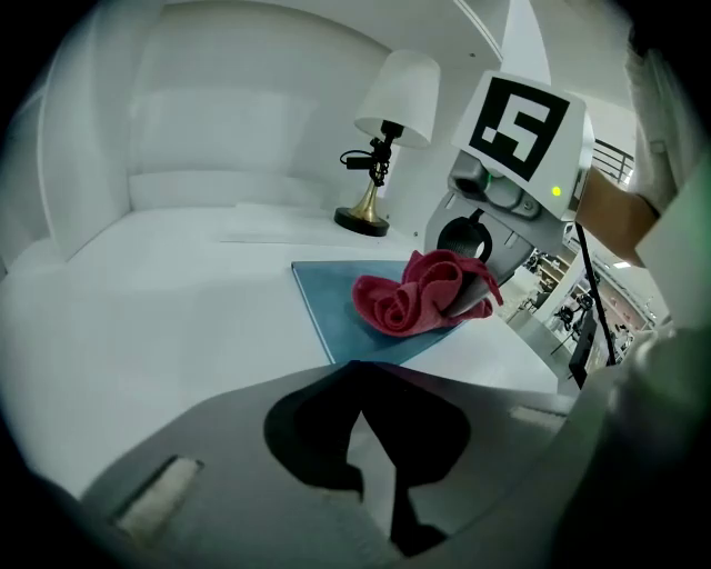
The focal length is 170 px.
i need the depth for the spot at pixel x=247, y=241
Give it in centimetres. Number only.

20.7

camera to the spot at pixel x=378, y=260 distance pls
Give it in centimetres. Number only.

26.4

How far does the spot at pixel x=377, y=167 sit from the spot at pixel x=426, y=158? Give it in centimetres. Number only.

15.9

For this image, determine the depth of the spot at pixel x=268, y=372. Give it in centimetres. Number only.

8.8

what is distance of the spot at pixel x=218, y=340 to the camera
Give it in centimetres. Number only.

9.2

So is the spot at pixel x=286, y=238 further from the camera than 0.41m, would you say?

no

